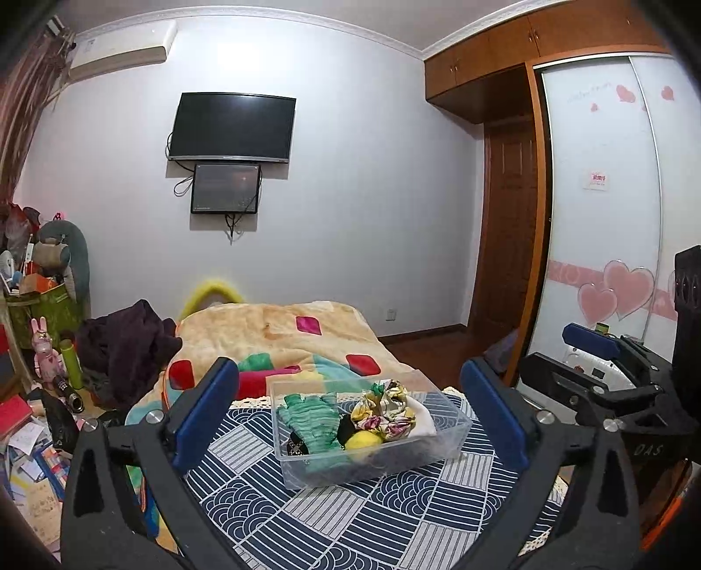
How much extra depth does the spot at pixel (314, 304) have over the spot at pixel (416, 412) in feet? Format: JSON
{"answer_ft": 2.4}
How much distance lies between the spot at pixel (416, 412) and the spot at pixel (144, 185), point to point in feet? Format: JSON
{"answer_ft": 5.5}
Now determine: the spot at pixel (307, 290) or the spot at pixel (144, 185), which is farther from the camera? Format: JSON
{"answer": "spot at pixel (307, 290)"}
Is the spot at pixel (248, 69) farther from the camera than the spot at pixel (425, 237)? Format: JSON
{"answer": false}
